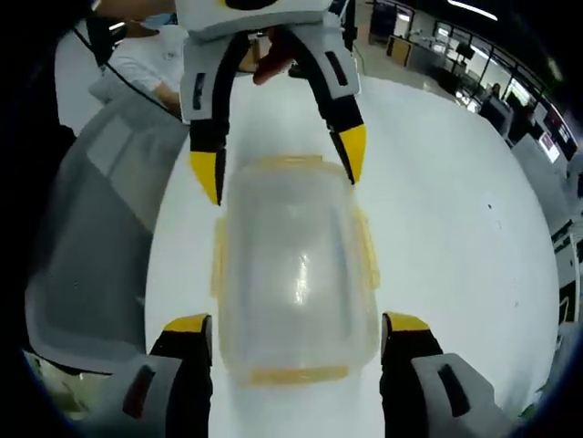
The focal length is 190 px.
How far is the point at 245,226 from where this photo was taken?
0.719 ft

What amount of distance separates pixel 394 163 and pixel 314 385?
0.317m

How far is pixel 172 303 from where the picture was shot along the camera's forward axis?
0.179 metres

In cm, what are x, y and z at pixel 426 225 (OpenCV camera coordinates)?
(18.0, 0.1, 21.9)

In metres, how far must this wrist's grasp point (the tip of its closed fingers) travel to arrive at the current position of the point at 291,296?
0.062

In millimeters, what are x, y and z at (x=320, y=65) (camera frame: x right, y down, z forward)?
(16, -98, 88)

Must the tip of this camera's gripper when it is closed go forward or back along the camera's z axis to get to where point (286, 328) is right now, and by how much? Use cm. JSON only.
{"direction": "forward", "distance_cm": 4.3}

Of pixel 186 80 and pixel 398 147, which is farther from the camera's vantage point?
pixel 398 147

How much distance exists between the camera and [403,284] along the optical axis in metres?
0.187

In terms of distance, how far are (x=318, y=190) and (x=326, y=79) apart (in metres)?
0.153

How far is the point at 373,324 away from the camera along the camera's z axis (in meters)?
0.170

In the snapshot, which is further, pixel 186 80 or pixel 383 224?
pixel 383 224

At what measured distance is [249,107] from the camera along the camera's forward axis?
33.8cm

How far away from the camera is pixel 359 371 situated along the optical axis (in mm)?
148

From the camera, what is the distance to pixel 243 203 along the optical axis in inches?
9.17

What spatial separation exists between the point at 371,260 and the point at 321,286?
63 mm

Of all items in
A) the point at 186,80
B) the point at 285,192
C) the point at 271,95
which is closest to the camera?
the point at 186,80

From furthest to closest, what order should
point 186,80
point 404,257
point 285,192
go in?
point 285,192
point 404,257
point 186,80

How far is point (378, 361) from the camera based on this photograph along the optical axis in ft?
0.495

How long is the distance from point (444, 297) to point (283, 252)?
210mm

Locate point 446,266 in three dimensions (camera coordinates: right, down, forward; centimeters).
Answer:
(20.1, 5.5, 19.3)

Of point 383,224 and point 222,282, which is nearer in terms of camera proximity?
point 222,282

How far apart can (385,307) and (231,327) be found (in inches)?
6.40

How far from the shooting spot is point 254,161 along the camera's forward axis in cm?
26.5

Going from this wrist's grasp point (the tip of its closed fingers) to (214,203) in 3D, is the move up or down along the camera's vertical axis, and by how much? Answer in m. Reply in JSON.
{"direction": "up", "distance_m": 0.073}

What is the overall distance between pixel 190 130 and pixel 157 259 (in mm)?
177

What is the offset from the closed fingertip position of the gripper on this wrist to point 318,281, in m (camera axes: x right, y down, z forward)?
(0.013, 0.003, 0.064)
